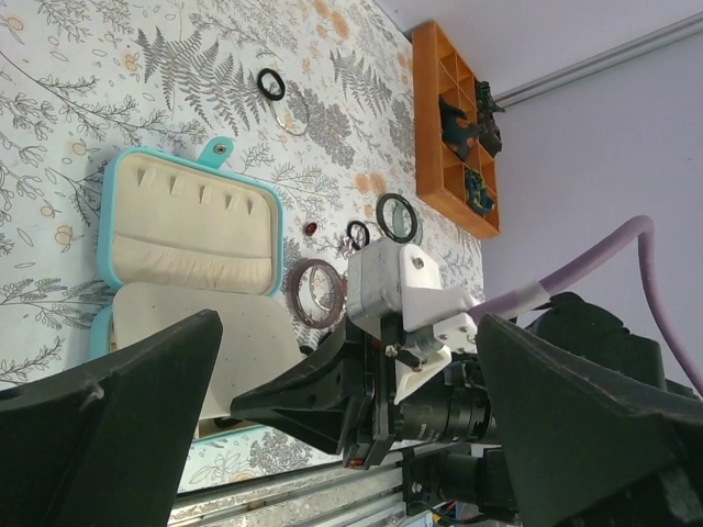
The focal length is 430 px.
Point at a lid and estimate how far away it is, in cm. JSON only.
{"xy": [187, 224], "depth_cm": 34.4}
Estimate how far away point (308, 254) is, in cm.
48.8
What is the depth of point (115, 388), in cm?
8.6
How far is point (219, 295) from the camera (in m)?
0.349
